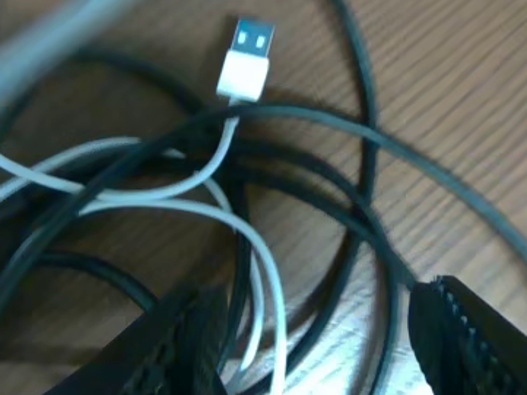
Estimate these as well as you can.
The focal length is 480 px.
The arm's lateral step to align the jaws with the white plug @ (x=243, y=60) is 0.022m left.
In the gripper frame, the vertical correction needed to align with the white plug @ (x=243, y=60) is 0.028m up.
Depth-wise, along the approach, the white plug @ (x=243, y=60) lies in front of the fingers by 0.073m.
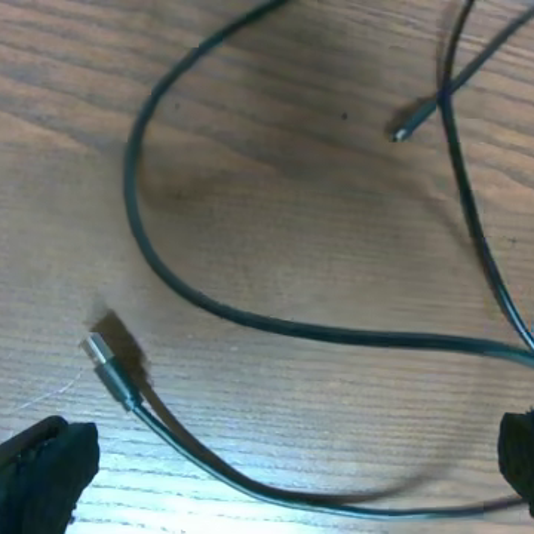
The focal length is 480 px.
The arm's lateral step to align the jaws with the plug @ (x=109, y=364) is 0.081m left.
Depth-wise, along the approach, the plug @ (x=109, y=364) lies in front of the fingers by 0.097m.
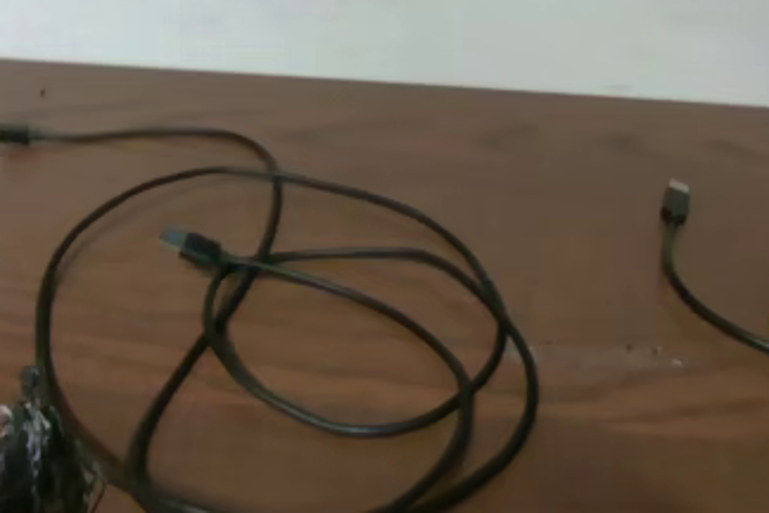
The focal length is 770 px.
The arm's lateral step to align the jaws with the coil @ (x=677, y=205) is 0.131m right.
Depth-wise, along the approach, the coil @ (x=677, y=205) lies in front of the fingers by 0.351m.
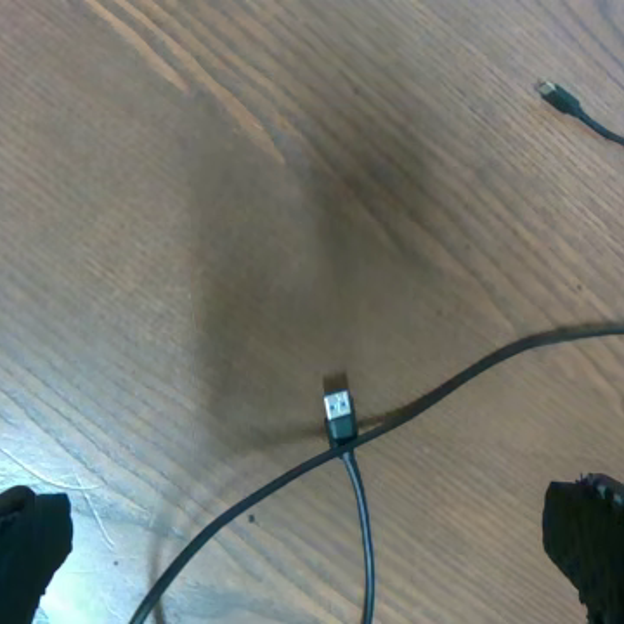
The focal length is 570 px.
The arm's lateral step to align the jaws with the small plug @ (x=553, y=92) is 0.155m right.
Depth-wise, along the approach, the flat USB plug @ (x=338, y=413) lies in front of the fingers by 0.164m.
